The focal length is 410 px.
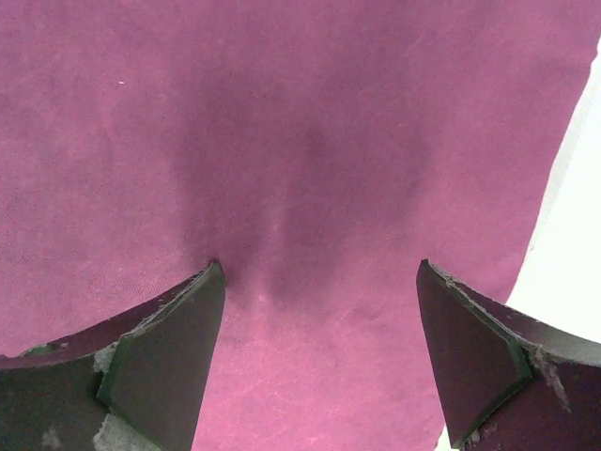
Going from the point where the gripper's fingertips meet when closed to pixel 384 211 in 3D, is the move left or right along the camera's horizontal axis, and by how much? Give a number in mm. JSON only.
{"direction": "right", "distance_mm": 27}

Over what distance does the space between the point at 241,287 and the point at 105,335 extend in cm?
7.7

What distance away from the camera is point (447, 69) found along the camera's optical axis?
14.8 centimetres

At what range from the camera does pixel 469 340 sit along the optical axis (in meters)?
0.096

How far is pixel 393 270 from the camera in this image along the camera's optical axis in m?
0.177

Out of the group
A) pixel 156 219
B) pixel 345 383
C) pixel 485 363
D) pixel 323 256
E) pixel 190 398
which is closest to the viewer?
pixel 485 363

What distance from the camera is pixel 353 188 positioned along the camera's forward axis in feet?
0.512

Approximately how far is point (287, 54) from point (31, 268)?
10.7cm

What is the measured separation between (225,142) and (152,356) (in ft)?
0.240

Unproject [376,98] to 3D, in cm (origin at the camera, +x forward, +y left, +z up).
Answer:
(14.5, -2.7, 4.6)

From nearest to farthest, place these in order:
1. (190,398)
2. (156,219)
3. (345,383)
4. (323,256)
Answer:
(190,398) < (156,219) < (323,256) < (345,383)

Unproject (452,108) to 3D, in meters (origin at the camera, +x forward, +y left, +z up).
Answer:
(0.155, -0.059, 0.046)

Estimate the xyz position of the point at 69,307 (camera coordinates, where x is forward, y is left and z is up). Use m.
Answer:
(0.143, 0.079, -0.028)

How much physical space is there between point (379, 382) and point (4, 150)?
0.591ft

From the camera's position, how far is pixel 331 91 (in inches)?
5.48

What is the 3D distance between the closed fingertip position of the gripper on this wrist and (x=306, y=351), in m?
0.050

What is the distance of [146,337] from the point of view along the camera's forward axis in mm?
87

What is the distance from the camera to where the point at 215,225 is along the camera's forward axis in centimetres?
14.6

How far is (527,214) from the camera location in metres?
0.188

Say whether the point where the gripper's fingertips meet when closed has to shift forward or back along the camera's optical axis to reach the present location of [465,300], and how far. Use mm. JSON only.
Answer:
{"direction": "back", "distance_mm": 46}

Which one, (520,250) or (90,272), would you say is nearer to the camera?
(90,272)

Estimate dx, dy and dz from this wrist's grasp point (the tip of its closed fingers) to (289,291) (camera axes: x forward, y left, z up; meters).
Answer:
(0.017, 0.011, -0.010)

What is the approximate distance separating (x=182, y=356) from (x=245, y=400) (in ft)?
0.283

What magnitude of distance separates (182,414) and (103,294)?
5.8 centimetres

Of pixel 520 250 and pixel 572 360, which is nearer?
pixel 572 360

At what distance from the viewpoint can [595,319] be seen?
0.757 ft

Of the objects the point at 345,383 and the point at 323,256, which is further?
the point at 345,383
